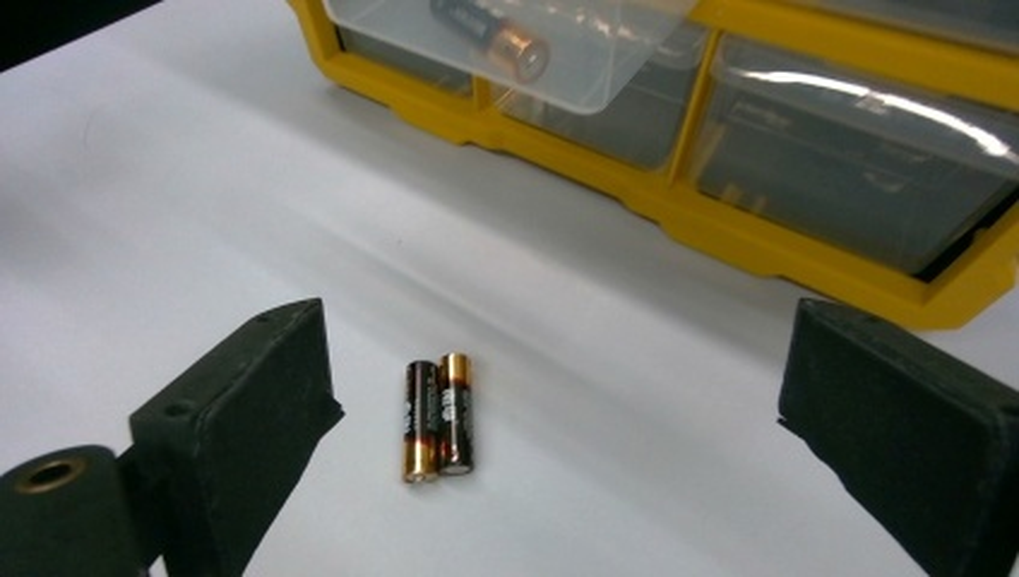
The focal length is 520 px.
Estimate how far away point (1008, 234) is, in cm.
18.6
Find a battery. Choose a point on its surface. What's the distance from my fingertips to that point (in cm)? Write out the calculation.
Where the fingertips would meet: pixel (549, 318), depth ~ 11.2 cm
Battery: pixel (455, 369), depth ~ 22.6 cm
Forward = object depth - fingertip depth = 22.6 - 11.2 = 11.4 cm
Right of the fingertips ~ -3.2 cm
Down from the fingertips ~ 2.9 cm
Total distance = sqrt(forward**2 + right**2 + down**2) = sqrt(11.4**2 + (-3.2)**2 + 2.9**2) = 12.2 cm
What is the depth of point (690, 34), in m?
0.205
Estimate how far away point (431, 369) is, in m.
0.227
